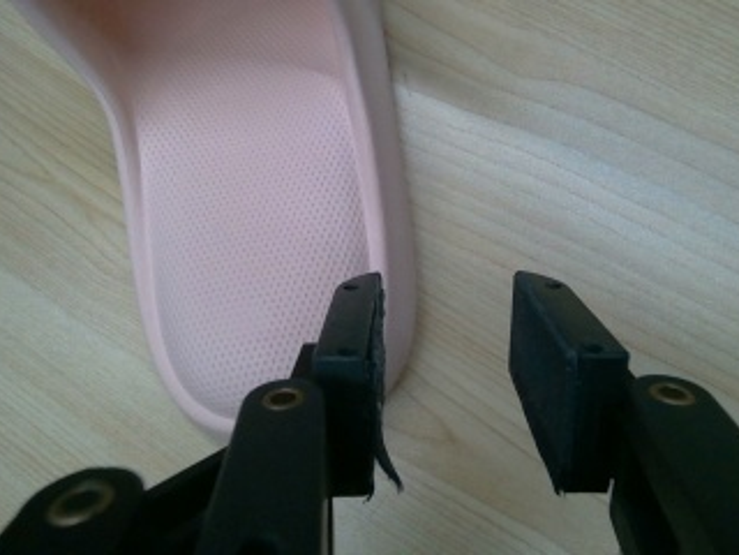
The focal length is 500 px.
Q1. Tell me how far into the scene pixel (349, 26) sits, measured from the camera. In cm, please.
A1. 14.6 cm.

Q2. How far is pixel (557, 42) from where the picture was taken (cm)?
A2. 17.6 cm.

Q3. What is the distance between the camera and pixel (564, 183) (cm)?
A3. 16.8 cm.

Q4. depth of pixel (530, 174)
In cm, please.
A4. 17.1 cm.

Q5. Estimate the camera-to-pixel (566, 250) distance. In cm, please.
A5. 16.5 cm.

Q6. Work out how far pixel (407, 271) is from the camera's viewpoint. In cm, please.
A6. 15.9 cm.

